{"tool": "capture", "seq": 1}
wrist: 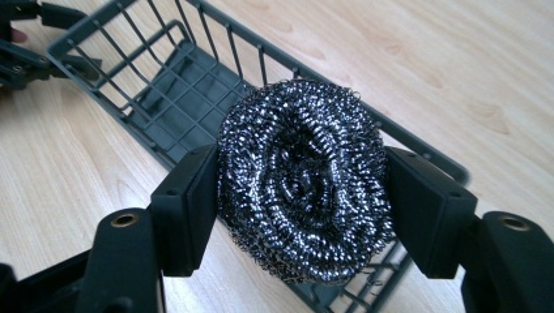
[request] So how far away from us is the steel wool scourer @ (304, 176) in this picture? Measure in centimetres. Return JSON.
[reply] {"result_cm": 8.8}
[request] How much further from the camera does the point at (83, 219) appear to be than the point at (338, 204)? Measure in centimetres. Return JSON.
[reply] {"result_cm": 15.5}
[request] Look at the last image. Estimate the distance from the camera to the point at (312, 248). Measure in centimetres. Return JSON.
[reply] {"result_cm": 7.9}
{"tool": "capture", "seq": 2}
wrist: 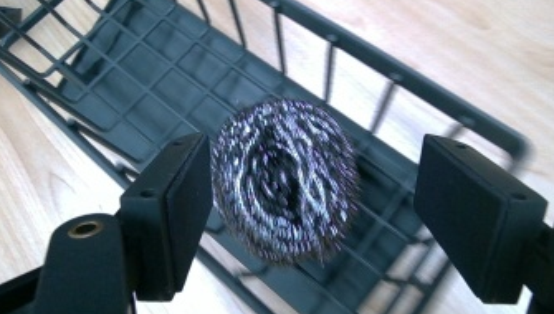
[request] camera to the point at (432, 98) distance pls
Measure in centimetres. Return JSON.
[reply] {"result_cm": 11.9}
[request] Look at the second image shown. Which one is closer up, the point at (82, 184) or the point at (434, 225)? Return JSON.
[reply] {"result": "point at (434, 225)"}
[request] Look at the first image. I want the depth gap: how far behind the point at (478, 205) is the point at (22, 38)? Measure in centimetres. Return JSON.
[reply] {"result_cm": 6.1}
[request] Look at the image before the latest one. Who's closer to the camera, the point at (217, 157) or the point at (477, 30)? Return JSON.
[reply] {"result": "point at (217, 157)"}
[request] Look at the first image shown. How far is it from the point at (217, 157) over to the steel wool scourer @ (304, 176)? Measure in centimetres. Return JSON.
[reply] {"result_cm": 3.0}
